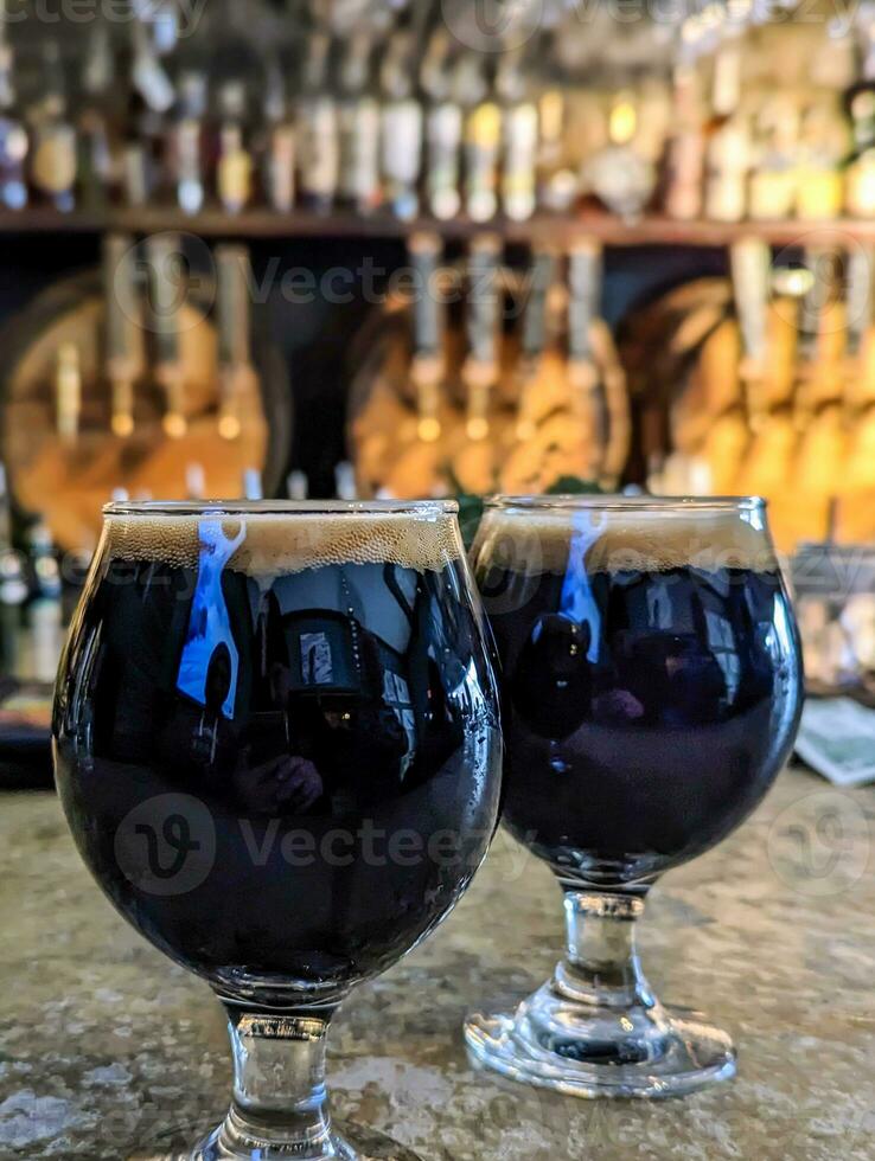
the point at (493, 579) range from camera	48.1 cm.
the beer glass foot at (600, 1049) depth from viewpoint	46.3 cm.
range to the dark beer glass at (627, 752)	45.2 cm.
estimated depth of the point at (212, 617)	39.2 cm.
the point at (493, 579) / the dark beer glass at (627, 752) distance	5.9 cm.
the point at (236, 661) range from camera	38.8 cm.
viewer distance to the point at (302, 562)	39.4 cm.
